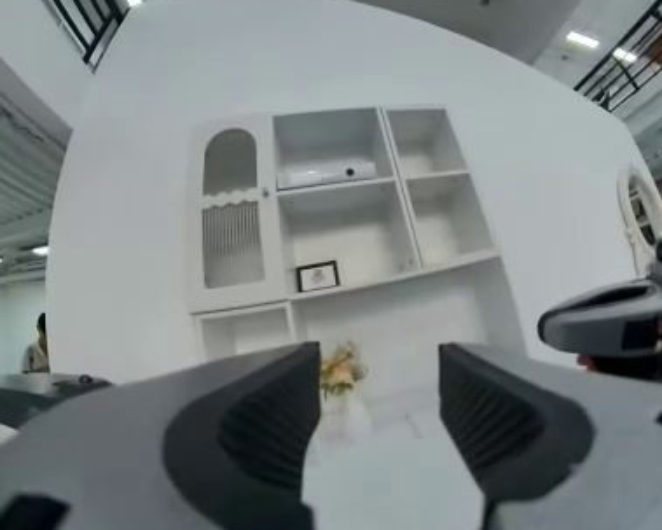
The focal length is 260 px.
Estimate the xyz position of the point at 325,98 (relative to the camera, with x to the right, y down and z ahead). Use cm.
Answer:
(-5.3, -80.0, 113.5)

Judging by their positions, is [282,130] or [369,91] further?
[369,91]

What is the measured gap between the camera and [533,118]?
1123mm

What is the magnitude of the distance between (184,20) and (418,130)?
1.84 m

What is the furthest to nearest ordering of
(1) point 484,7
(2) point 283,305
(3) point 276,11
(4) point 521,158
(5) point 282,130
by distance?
(1) point 484,7, (3) point 276,11, (4) point 521,158, (5) point 282,130, (2) point 283,305

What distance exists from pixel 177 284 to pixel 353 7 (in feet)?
6.50

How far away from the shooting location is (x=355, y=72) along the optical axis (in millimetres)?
1171

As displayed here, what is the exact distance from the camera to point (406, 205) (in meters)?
0.79

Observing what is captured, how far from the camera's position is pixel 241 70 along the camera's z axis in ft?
3.87

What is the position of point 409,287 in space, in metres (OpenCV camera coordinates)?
(0.299, 0.094, 0.994)

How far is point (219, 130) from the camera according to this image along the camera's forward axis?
33.12 inches

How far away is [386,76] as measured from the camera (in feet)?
3.84

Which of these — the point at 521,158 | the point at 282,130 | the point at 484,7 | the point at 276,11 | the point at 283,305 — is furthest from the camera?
the point at 484,7

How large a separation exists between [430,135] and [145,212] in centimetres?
129.3

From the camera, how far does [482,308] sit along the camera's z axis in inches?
36.94

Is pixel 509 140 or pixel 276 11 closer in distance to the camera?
pixel 509 140

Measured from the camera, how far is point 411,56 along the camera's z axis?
120.5 centimetres

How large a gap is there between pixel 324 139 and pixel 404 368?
951 millimetres

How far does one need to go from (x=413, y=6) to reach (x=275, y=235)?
4876 mm

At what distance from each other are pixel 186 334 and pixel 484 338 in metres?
1.15

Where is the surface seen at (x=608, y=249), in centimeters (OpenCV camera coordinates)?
(151.3, -1.5, 97.3)

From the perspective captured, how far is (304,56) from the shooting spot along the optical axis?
3.920ft

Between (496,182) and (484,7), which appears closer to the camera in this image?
(496,182)
